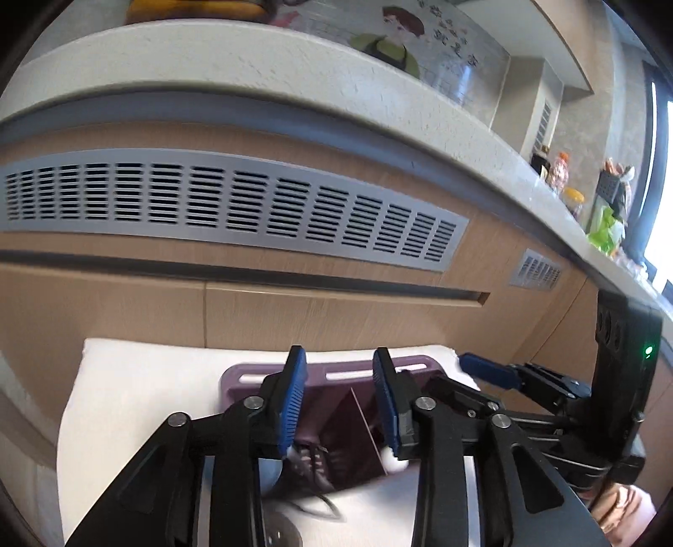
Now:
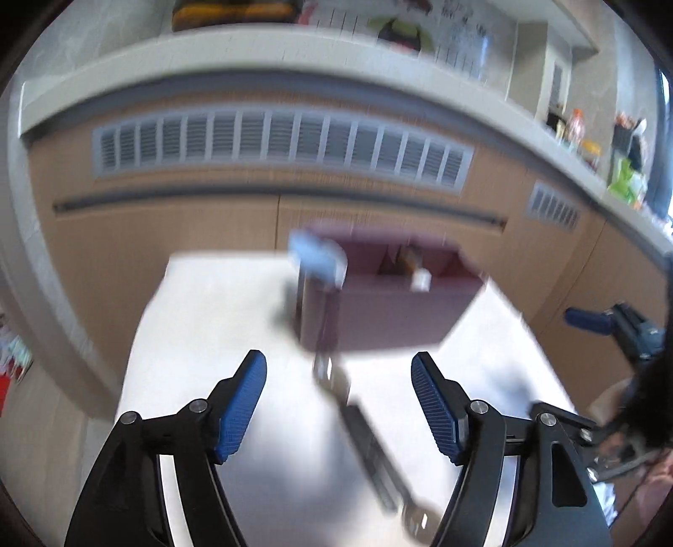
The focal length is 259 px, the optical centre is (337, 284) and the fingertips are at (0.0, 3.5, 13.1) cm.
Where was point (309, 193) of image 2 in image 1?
[247, 277]
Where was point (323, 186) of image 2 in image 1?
[266, 267]
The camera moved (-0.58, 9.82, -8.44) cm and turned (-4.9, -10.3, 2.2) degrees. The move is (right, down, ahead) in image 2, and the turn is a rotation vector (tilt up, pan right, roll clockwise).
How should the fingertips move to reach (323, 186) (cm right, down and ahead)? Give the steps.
Same point in image 1: (266, 267)
Lens distortion: too large to triangulate
Depth ≈ 33.8 cm
Right of the camera ≈ -1.9 cm
Down from the camera ≈ -13.5 cm
From the fingertips = (right, down, depth) - fingertips = (-1.9, -13.5, 33.8) - (0.0, 3.5, 13.1) = (-1.9, -17.0, 20.7) cm
Would the fingertips close on that exact spot? no
